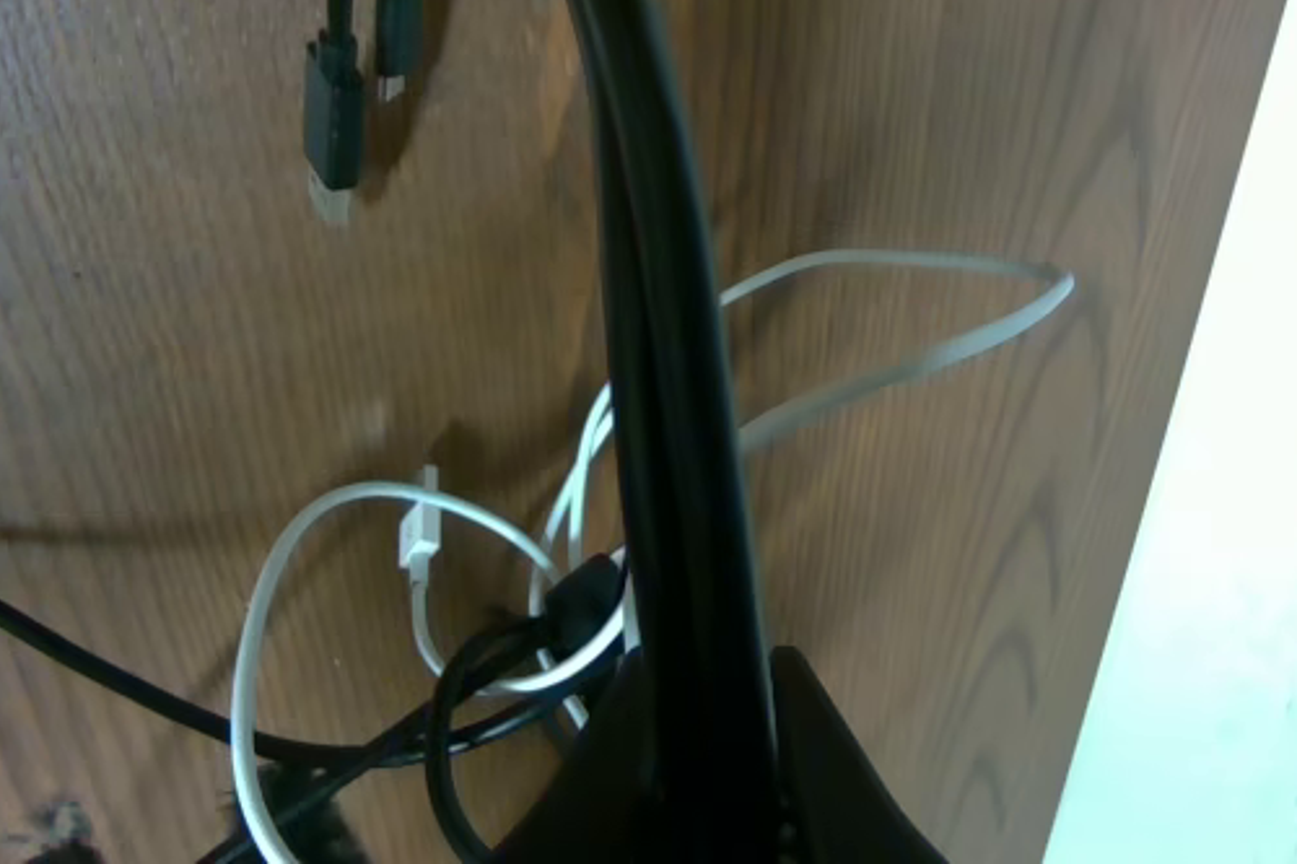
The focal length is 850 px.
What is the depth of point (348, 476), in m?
0.242
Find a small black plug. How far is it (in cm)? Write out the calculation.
Position in the image: (335, 110)
Opposite edges: (334, 37), (334, 224)
Apparent span = 224 − 37 = 187 px
Real span ≈ 4.4 cm
Distance from the camera = focal length × real span ÷ apparent span = 850 × 4.4 ÷ 187 = 20.0 cm
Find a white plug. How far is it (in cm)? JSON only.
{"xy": [421, 522], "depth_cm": 25.2}
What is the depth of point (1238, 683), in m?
0.477
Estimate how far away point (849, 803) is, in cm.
6.1
